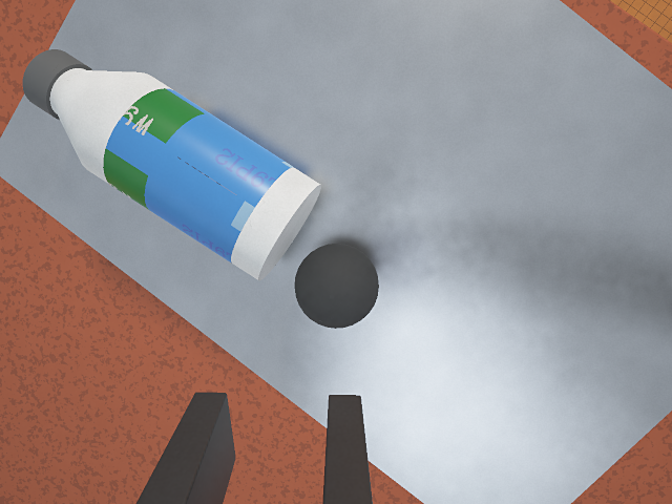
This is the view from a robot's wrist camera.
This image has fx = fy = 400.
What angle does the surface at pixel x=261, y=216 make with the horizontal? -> 10 degrees
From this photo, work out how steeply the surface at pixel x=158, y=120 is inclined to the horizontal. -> 33 degrees
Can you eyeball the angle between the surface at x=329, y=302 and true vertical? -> 80 degrees
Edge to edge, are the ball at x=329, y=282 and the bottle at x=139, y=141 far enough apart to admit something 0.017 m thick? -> Nope
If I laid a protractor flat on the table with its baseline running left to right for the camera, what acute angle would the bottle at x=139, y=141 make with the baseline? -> 32 degrees
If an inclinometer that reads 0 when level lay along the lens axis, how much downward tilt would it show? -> 79 degrees
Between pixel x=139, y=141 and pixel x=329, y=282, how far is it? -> 0.101 m
